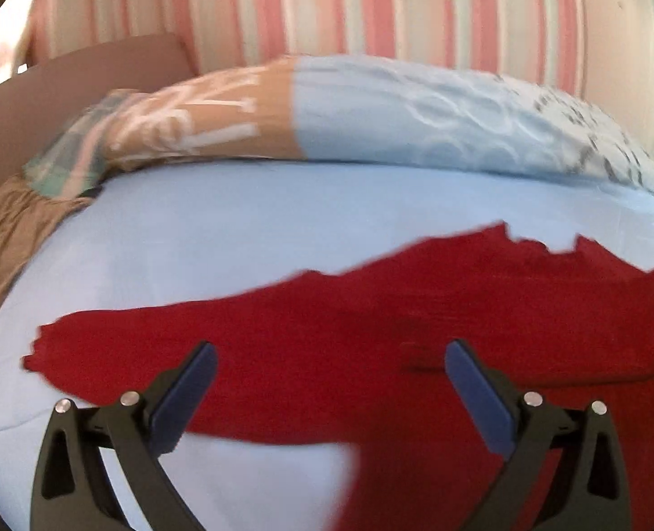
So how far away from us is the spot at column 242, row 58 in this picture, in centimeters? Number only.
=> 110.7
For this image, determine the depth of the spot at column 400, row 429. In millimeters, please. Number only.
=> 145
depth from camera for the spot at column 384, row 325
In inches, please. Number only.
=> 8.1
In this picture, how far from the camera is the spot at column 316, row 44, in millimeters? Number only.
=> 1028
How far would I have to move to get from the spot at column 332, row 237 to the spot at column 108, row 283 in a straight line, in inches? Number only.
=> 11.4
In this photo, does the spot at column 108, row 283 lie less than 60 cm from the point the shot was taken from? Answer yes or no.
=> yes
